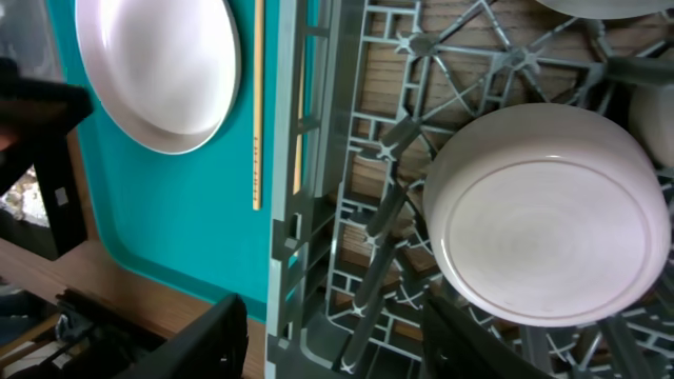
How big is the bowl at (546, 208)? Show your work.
True span: about 11.0 cm
Edge pixels: (523, 105), (570, 325)
Span in pixels = sqrt((570 - 523)^2 + (325 - 105)^2) = 225 px
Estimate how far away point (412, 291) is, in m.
0.27
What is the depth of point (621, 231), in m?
0.14
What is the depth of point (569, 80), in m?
0.20
